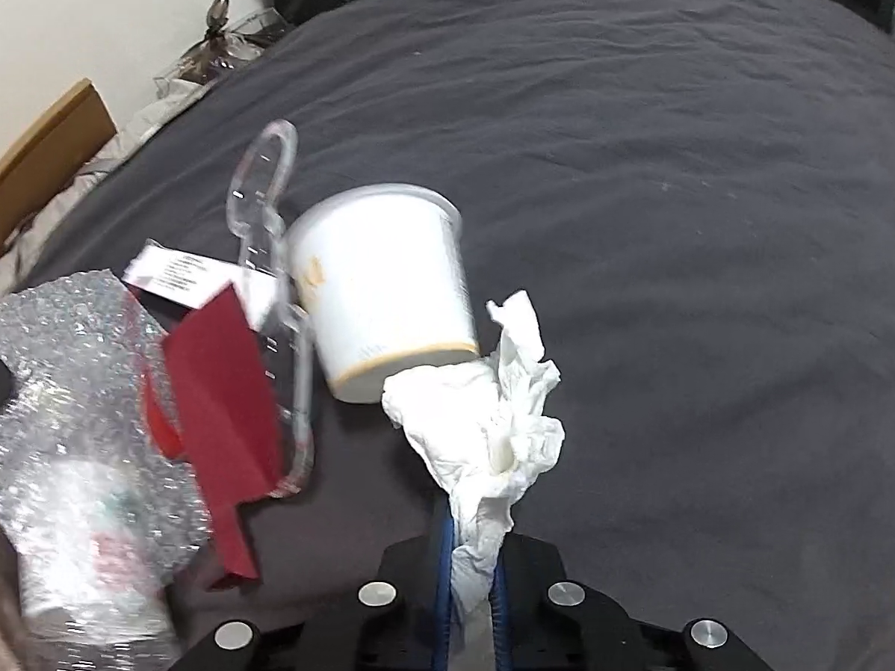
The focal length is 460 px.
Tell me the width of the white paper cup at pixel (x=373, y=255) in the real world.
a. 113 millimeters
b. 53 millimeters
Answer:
b.
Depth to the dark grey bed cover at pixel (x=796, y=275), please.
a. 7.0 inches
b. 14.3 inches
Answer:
a.
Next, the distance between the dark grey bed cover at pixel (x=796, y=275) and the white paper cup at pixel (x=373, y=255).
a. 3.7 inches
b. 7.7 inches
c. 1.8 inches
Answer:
b.
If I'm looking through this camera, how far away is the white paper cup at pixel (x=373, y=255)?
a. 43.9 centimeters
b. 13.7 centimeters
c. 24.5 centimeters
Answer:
b.
